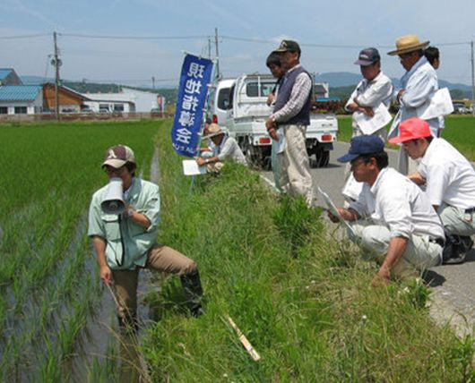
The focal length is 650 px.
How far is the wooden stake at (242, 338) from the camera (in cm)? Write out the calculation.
Edges: (225, 316), (258, 360)
Physical size ≈ 25.0 cm
Apparent size = √((258 − 225)² + (360 − 316)²) = 55 px
Depth = focal length × physical size ÷ apparent size = 650 × 25.0 ÷ 55 = 295.5 cm
